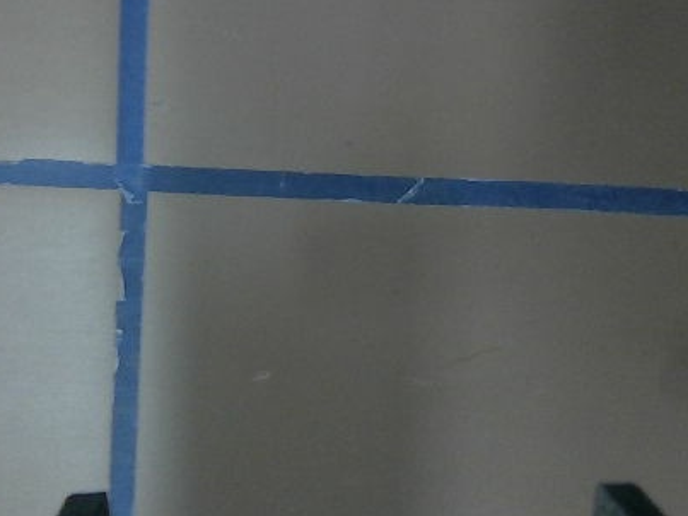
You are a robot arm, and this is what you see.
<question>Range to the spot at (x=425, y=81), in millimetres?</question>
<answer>288 mm</answer>
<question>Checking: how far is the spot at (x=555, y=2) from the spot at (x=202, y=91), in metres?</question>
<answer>0.131 m</answer>
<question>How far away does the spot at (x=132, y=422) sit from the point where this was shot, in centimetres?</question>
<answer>30.5 cm</answer>
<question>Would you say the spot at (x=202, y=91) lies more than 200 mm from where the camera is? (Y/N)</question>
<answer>Y</answer>
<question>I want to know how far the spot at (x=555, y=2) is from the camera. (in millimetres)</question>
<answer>285 mm</answer>
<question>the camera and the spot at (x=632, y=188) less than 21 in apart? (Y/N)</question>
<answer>Y</answer>
